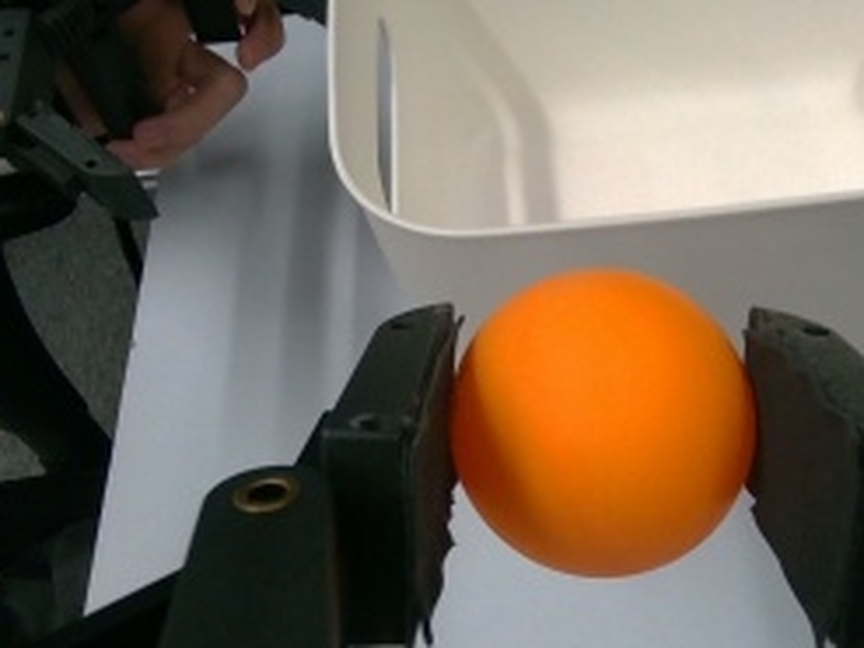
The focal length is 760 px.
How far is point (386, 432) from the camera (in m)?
0.07
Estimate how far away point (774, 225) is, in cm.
18.0
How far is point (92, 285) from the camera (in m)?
1.22
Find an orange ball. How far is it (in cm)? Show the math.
Position in the image: (603, 415)
Opposite edges: (603, 271), (603, 576)
Span in the image = 576 − 271 = 305 px
Actual span ≈ 3.6 cm
Distance = focal length × actual span ÷ span in the image = 760 × 3.6 ÷ 305 = 9.0 cm
